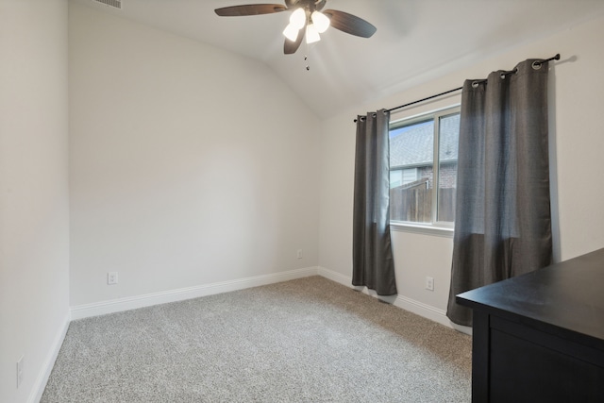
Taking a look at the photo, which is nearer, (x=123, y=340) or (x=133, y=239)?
(x=123, y=340)

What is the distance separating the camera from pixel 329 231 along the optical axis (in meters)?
3.80

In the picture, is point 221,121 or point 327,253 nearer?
point 221,121

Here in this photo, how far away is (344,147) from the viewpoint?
11.6 feet

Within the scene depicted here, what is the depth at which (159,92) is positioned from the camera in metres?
2.83

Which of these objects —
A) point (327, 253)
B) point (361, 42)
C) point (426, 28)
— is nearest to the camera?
point (426, 28)

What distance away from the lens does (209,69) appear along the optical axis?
10.2 feet

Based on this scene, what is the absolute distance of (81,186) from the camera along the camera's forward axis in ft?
8.13

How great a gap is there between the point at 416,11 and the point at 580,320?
225 cm

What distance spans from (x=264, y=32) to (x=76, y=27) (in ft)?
5.42

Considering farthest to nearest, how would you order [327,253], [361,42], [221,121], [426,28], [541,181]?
[327,253]
[221,121]
[361,42]
[426,28]
[541,181]

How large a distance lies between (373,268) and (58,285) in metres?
2.77

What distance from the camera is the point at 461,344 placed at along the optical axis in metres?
2.11

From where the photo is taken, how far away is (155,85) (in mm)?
2812

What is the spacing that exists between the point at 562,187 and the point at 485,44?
1149 mm

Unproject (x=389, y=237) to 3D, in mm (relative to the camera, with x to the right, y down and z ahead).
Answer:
(911, 374, 2912)

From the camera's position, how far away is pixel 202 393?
158 cm

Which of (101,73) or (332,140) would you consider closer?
(101,73)

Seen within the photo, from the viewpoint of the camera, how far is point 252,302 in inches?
115

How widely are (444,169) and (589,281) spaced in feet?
5.72

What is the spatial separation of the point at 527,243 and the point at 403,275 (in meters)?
1.17

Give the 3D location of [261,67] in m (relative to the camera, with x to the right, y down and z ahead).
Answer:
(-0.50, -1.67, 3.47)

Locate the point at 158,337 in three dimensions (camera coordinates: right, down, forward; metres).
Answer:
(-1.13, 1.07, 2.19)
